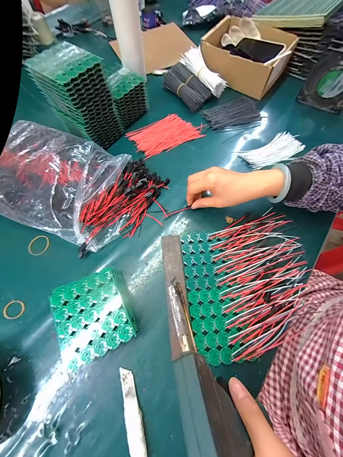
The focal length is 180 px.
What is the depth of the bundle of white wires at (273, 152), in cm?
44.2
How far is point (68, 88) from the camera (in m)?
0.348
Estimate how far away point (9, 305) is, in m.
0.303
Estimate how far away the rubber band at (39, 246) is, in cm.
35.1
